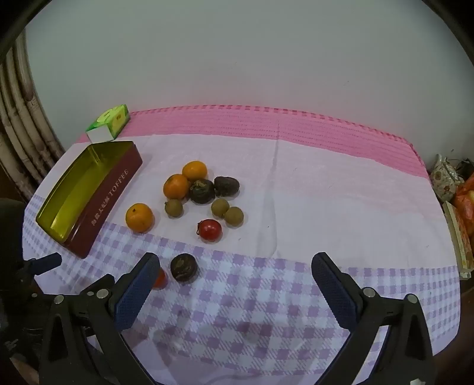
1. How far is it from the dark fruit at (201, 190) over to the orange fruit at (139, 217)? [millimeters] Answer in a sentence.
The distance from the dark fruit at (201, 190) to the orange fruit at (139, 217) is 97 mm.
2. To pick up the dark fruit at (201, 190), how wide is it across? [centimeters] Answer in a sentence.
For the dark fruit at (201, 190), the width is 3.6 cm.
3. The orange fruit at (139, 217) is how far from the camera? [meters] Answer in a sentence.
From the viewpoint of this photo, the orange fruit at (139, 217) is 0.223 m away.
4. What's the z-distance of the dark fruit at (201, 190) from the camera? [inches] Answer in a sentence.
Seen from the camera, the dark fruit at (201, 190) lies at a depth of 10.0 in.
